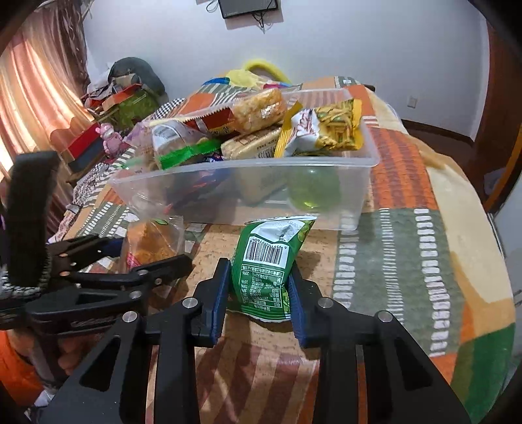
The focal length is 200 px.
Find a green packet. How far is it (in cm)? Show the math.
Position in the image: (269, 245)
Endpoints: (253, 317), (279, 217)
Size in pixels = √((279 − 253)² + (317 − 217)²) = 103 px
Physical size ≈ 6.0 cm
Depth = focal length × physical size / size in pixels = 200 × 6.0 / 103 = 11.7 cm
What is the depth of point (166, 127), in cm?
16.0
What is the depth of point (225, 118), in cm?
17.2
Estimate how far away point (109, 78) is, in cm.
111.2
